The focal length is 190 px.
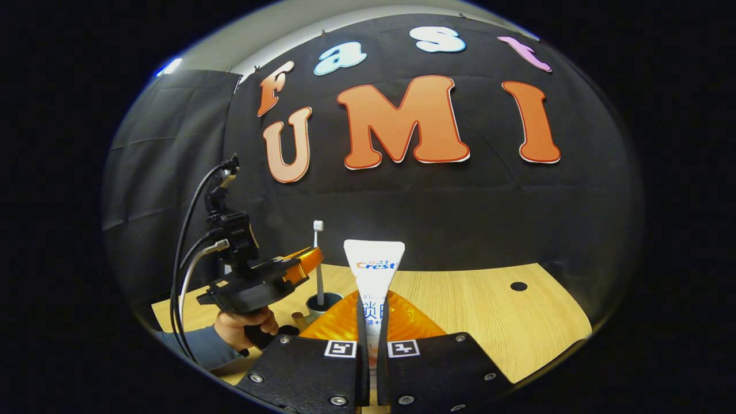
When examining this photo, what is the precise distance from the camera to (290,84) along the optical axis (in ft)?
1.91

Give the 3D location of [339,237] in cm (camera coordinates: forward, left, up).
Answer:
(65.4, 10.6, -10.5)

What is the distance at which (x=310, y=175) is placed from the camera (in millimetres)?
622

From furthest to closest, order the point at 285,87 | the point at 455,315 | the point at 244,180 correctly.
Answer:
1. the point at 244,180
2. the point at 285,87
3. the point at 455,315

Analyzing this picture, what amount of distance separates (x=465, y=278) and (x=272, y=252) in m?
0.86

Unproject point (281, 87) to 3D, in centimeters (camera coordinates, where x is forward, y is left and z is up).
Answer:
(60.4, 41.5, 67.1)

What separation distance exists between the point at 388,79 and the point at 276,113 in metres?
0.52

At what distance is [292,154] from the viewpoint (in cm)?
63.4

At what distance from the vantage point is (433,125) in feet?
1.36

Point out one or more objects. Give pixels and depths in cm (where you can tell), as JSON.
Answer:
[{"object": "table", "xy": [472, 310], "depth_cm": 32.8}, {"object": "small dark disc", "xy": [288, 330]}, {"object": "toothpaste", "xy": [374, 269]}, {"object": "cup", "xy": [323, 301]}]

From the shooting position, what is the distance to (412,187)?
497mm

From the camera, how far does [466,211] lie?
1.508 ft

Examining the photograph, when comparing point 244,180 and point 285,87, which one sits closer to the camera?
point 285,87

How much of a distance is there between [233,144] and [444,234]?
1072 millimetres

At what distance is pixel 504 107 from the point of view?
316 mm

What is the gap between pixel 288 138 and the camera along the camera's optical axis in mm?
627

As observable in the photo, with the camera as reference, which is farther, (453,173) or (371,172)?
(371,172)

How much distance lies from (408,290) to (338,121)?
2.053ft
